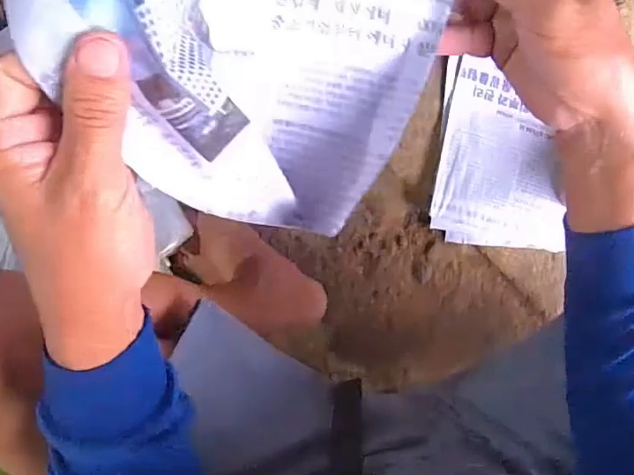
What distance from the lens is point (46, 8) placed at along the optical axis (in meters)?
0.18

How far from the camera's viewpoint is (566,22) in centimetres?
23.0

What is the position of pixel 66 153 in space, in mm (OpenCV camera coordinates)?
(-98, -36, 197)

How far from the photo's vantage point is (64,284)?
0.690 ft

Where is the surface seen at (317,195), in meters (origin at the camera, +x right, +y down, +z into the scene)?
(0.001, -0.023, 0.302)

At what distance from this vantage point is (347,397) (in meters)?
0.43

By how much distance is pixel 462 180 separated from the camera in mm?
702

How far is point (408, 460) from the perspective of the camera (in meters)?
0.39

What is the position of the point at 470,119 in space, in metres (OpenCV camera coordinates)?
(0.201, -0.159, 0.684)

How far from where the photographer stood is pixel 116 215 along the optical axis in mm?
209

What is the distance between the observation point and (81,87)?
18.8cm

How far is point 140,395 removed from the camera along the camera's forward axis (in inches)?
11.19
